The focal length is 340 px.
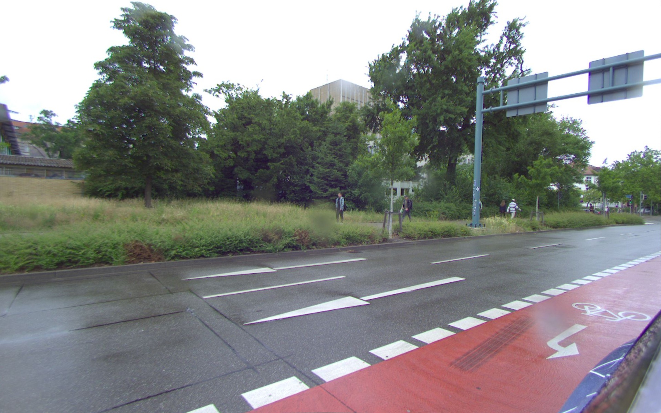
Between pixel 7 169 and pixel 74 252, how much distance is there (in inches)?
852

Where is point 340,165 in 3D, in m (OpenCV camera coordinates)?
(1.06, -2.59, 25.06)

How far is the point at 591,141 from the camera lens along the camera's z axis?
128 ft

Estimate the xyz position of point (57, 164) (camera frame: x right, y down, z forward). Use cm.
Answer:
(-1960, -267, 2492)

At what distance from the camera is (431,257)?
979 centimetres

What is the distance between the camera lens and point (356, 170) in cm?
2456

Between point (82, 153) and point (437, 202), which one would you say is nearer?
point (82, 153)

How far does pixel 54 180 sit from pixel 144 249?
853 inches

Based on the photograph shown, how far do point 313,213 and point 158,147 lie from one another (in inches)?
361

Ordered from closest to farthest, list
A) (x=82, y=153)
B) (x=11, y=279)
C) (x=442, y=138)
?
(x=11, y=279)
(x=82, y=153)
(x=442, y=138)

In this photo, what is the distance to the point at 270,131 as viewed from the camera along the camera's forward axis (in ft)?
94.2

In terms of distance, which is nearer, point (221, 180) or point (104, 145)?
point (104, 145)

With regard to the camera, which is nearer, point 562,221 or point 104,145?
point 104,145

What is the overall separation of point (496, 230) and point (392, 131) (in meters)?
8.57

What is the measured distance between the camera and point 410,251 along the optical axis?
431 inches

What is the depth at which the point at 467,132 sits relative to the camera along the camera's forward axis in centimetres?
2811

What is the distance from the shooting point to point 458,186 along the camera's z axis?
30.6m

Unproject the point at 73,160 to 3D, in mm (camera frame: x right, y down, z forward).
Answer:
(-12531, -1988, 16924)

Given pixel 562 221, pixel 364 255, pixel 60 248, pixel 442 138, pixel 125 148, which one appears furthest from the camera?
pixel 442 138

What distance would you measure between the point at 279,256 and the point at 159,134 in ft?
36.5

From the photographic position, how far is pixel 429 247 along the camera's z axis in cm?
1208

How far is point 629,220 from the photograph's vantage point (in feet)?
105

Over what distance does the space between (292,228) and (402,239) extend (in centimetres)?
491
